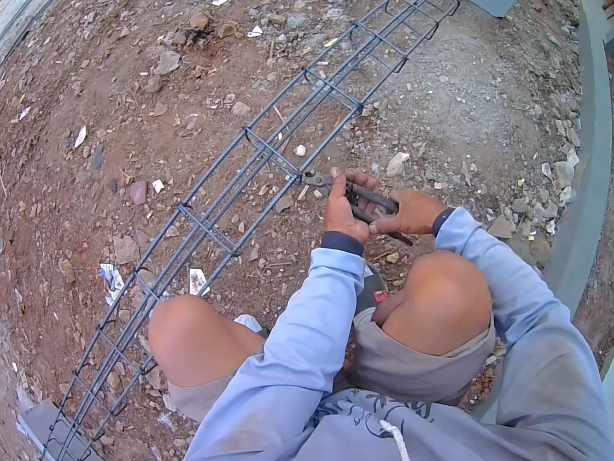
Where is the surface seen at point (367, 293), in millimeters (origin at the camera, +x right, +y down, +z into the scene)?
(134, 138, 610)

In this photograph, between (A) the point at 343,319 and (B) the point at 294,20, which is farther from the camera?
(B) the point at 294,20

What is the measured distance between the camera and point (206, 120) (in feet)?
2.264

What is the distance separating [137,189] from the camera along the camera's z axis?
65.4cm

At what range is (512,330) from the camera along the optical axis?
257 mm

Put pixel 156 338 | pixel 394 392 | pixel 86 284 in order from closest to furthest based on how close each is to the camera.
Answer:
1. pixel 156 338
2. pixel 394 392
3. pixel 86 284

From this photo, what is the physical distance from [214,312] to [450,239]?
0.317 metres

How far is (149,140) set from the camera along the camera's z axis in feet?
2.224

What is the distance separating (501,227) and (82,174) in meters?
1.242

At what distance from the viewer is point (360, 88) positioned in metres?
0.690

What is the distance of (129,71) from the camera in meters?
0.693

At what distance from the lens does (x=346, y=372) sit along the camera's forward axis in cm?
46.3

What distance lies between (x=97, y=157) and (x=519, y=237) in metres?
1.268

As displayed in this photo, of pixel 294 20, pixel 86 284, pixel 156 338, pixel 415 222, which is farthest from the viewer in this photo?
pixel 294 20

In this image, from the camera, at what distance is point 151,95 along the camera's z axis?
2.276ft

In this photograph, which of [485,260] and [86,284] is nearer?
[485,260]

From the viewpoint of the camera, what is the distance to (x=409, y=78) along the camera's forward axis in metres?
0.682

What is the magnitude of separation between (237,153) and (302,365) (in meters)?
0.544

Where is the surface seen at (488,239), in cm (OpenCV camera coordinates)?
(23.7, 1.3, 31.8)

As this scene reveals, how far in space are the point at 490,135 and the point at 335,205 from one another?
581 millimetres

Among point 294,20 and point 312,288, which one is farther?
point 294,20

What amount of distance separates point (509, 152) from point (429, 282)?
0.681 m

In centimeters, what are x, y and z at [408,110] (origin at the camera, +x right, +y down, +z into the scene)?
(27.4, -31.9, 68.1)
